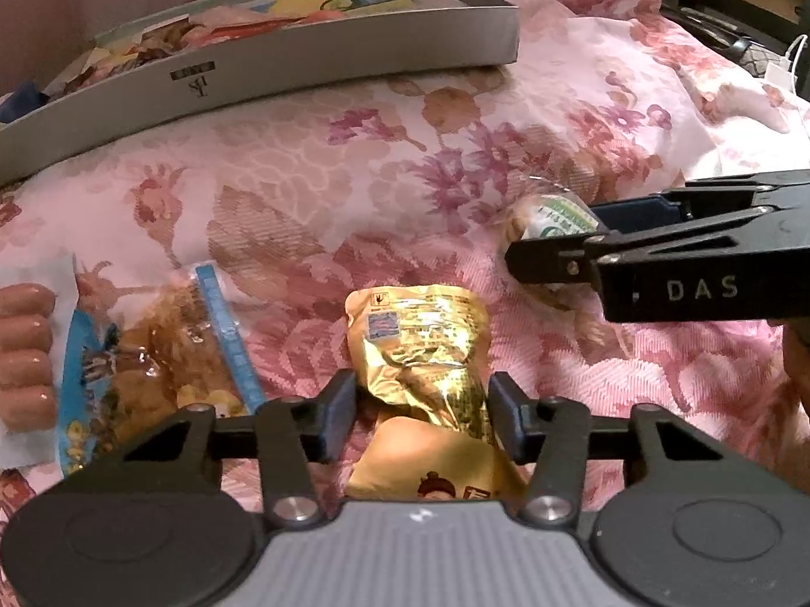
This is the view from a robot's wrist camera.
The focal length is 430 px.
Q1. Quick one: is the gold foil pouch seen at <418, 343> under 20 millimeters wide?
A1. nope

